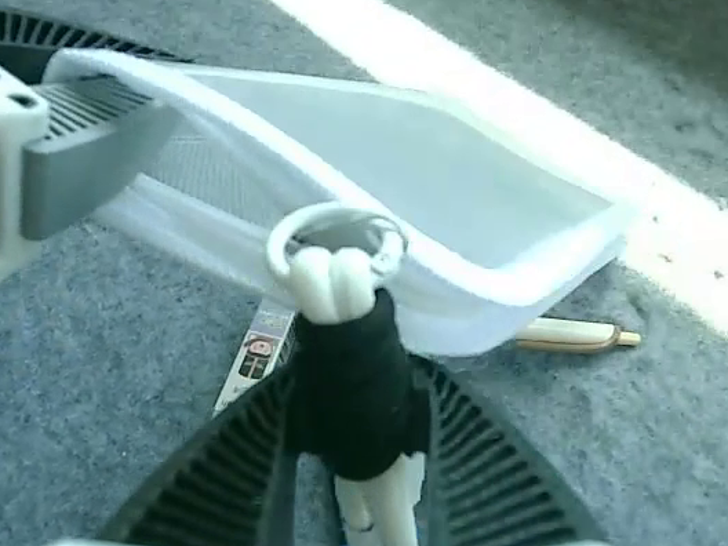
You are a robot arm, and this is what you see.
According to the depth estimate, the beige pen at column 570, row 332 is 10.1 in from the camera.
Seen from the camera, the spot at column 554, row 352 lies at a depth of 10.4 in.
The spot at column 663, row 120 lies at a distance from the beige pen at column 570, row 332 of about 6.2 in.
